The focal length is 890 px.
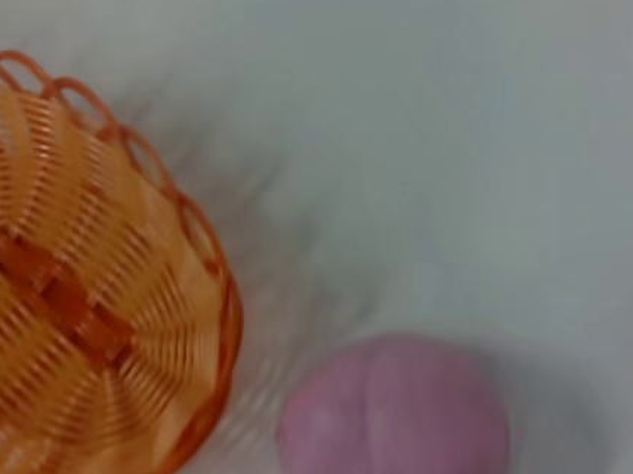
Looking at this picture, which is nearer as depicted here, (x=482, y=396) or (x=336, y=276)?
(x=482, y=396)

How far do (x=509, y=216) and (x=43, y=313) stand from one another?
0.536 ft

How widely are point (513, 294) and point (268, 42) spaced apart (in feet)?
0.434

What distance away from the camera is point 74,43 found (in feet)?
1.173

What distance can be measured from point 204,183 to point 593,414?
5.99 inches

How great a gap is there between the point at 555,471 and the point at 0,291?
7.77 inches

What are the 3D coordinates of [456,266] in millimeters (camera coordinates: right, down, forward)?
(45, 10, 289)

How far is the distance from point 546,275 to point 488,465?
0.073m

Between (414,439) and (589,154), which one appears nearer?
(414,439)

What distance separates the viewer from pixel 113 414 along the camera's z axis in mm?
292

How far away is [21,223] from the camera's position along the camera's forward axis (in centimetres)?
32.8

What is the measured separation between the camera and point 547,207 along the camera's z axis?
0.288 metres

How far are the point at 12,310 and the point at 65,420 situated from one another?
0.158ft

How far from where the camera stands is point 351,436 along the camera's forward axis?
234mm

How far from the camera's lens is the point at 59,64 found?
356 millimetres

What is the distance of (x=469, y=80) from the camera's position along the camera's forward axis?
309 millimetres

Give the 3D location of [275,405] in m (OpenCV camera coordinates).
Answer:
(-0.013, 0.055, 0.290)

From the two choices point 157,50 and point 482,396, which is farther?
point 157,50

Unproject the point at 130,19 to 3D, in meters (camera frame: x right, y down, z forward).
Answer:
(-0.073, -0.086, 0.355)

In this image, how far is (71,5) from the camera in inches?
14.36

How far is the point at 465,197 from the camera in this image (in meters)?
0.296
